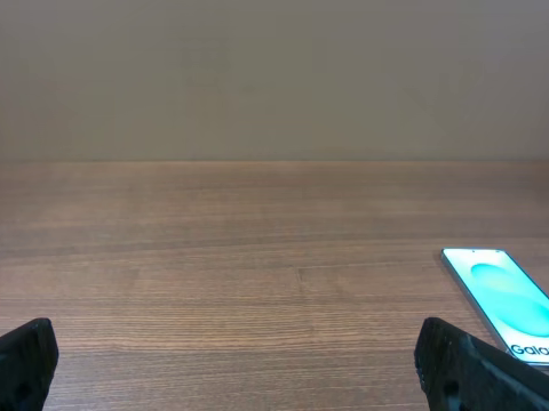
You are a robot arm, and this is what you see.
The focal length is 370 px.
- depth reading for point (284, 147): 0.639 meters
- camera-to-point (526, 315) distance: 0.344 meters
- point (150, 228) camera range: 0.439 meters
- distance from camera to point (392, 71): 0.597 meters
